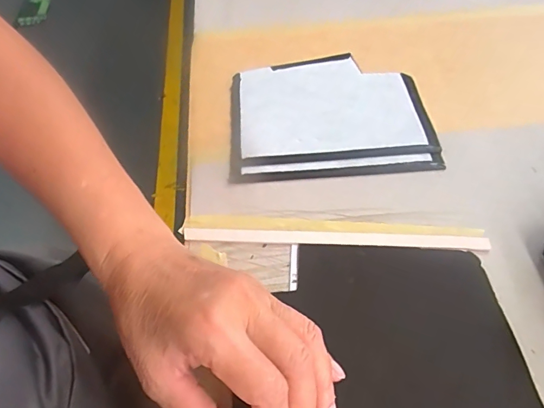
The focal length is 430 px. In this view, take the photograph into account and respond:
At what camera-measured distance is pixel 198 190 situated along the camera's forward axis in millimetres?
340

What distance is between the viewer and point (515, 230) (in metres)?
0.31

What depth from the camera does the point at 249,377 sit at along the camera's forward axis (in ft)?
0.66

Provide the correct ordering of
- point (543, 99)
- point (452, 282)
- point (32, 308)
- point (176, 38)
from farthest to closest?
point (176, 38) > point (543, 99) > point (32, 308) > point (452, 282)

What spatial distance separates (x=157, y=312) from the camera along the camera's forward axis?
8.76 inches

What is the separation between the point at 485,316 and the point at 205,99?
0.29 meters

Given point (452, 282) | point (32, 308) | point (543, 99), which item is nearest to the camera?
point (452, 282)

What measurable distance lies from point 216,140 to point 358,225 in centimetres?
14.6

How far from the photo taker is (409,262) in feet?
0.96

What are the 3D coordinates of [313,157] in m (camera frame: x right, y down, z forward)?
(0.034, -0.039, 0.353)

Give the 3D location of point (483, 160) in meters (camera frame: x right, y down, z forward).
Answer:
(0.171, -0.035, 0.345)

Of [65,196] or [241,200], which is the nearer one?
[65,196]

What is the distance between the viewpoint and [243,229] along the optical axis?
314 millimetres

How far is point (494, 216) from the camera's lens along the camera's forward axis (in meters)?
0.31

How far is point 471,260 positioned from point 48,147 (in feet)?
0.95

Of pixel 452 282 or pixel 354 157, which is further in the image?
pixel 354 157

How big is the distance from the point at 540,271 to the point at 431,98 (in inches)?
8.36

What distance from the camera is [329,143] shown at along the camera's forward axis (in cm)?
35.8

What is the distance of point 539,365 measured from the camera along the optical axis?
0.25 metres

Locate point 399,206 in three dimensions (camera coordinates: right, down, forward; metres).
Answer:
(0.096, 0.002, 0.323)

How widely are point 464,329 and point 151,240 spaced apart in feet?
0.66

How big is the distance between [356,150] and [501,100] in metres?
0.17

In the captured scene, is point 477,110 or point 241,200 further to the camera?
point 477,110
